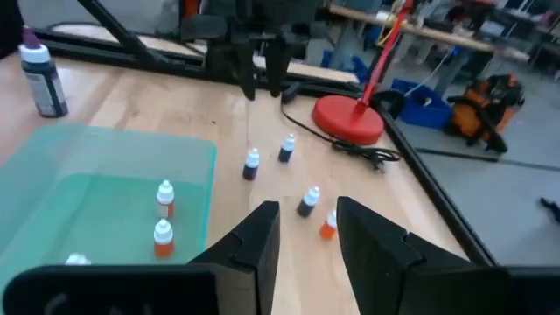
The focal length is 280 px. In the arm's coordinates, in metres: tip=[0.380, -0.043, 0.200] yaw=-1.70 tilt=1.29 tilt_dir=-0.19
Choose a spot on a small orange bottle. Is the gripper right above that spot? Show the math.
Small orange bottle: pixel (327, 231)
Spot straight below the gripper: below the picture
Offset right in the picture ≈ 0.088 m
Offset up in the picture ≈ 0.148 m
Picture right, in the arm's axes = (cos(yaw), sin(yaw)) = (cos(-1.70), sin(-1.70)) = (-0.129, -0.992)
Picture up, in the arm's axes = (-sin(yaw), cos(yaw)) = (0.992, -0.129)
Move = offset right × picture right + offset up × picture up = 0.088 × (-0.129, -0.992) + 0.148 × (0.992, -0.129) = (0.135, -0.106) m
Target = tip + move = (0.380, -0.043) + (0.135, -0.106) = (0.515, -0.149) m
Distance to move = √(0.135² + (-0.106)²) = 0.172 m
Lined up (within 0.02 m)? 0.172 ≥ 0.02, so no
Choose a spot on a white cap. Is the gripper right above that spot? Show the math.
White cap: pixel (162, 231)
Spot straight below the gripper: below the picture
Offset right in the picture ≈ -0.092 m
Offset up in the picture ≈ 0.094 m
Picture right, in the arm's axes = (cos(yaw), sin(yaw)) = (cos(-1.70), sin(-1.70)) = (-0.129, -0.992)
Picture up, in the arm's axes = (-sin(yaw), cos(yaw)) = (0.992, -0.129)
Move = offset right × picture right + offset up × picture up = -0.092 × (-0.129, -0.992) + 0.094 × (0.992, -0.129) = (0.105, 0.079) m
Target = tip + move = (0.380, -0.043) + (0.105, 0.079) = (0.485, 0.036) m
Distance to move = √(0.105² + 0.079²) = 0.131 m
Lined up (within 0.02 m)? 0.131 ≥ 0.02, so no
